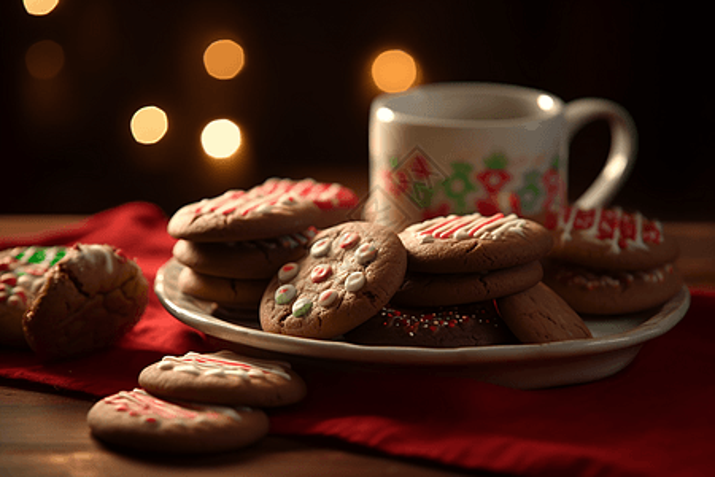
<question>How far is the plate of cookies at x=421, y=285 from pixel x=388, y=331? I need it in inches. Answer in a sentence.</question>
<answer>The estimated distance from pixel x=388, y=331 to the plate of cookies at x=421, y=285 is 1 inch.</answer>
<question>How far away from the viewer does the cookie with colorful candies at x=336, y=282 sit? I need it in inches. Answer in a sentence.</question>
<answer>Along the camera's viewing axis, the cookie with colorful candies at x=336, y=282 is 20 inches out.</answer>
<question>What's the length of the vector from the cookie with colorful candies at x=336, y=282 to the white ceramic mug at x=485, y=153? I need it in inches. Answer in a sentence.</question>
<answer>Measured in 3D, the distance from the cookie with colorful candies at x=336, y=282 to the white ceramic mug at x=485, y=153 is 5 inches.</answer>
